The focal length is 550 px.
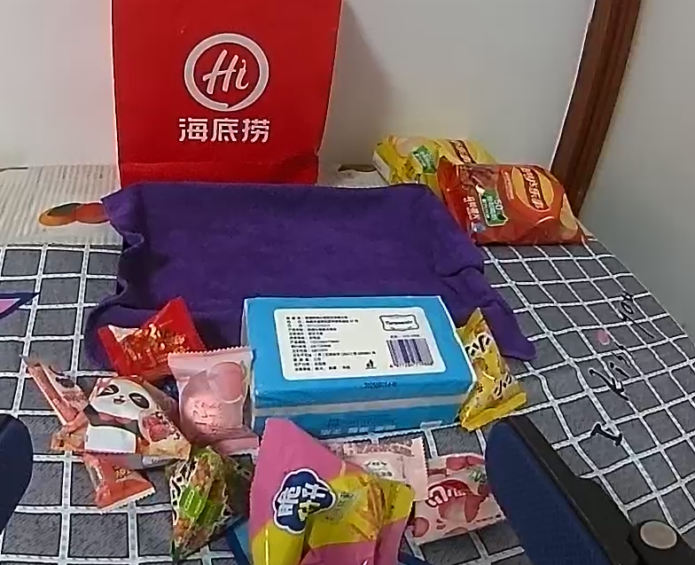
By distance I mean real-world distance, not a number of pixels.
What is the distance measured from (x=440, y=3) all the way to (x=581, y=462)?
0.570m

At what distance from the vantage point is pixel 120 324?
382 millimetres

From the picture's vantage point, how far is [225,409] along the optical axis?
33.8cm

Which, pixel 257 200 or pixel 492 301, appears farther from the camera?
pixel 257 200

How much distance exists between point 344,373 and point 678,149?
633 mm

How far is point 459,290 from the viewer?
519 mm

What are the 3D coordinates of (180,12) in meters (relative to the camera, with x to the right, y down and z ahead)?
(-0.149, -0.253, 0.448)

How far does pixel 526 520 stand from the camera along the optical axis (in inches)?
3.69

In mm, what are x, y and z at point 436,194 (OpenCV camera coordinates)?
(109, -104, 646)

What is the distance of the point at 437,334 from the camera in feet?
1.301

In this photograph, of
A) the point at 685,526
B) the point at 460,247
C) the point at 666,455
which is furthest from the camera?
the point at 460,247

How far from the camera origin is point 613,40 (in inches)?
28.37

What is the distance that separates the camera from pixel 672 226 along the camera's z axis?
0.703 meters

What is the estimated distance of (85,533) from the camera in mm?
276

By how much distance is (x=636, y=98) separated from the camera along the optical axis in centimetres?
72.7

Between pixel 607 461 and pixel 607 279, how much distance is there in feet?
0.942

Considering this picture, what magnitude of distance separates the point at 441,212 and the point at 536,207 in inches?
5.34

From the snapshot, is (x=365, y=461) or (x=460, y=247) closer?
(x=365, y=461)

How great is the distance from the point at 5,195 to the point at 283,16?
375 mm

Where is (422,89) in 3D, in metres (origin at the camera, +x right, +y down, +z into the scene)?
(0.110, -0.264, 0.719)

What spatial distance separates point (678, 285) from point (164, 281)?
2.287 ft

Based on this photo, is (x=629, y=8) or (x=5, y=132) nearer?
(x=5, y=132)

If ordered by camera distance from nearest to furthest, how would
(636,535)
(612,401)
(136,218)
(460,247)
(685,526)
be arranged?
(636,535)
(685,526)
(612,401)
(136,218)
(460,247)
